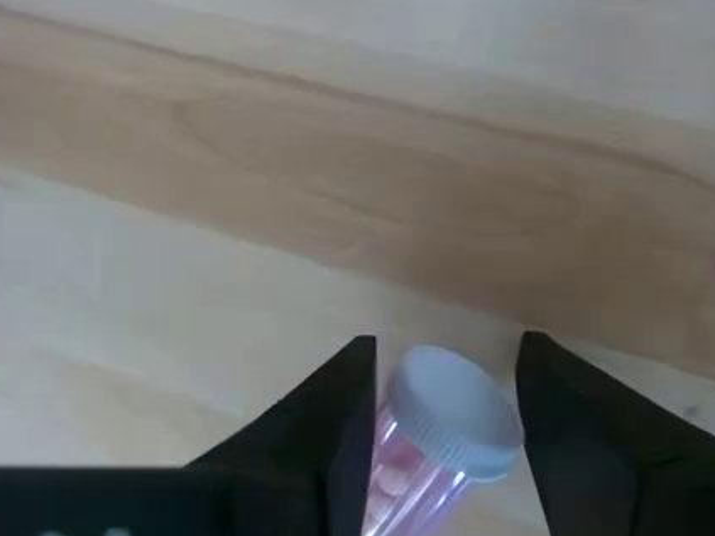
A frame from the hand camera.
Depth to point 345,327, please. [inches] 4.9
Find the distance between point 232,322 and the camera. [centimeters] 13.3
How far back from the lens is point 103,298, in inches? 5.6
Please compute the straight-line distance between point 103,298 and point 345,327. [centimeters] 6.5
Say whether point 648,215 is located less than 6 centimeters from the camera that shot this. No.
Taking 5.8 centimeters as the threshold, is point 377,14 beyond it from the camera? Yes.
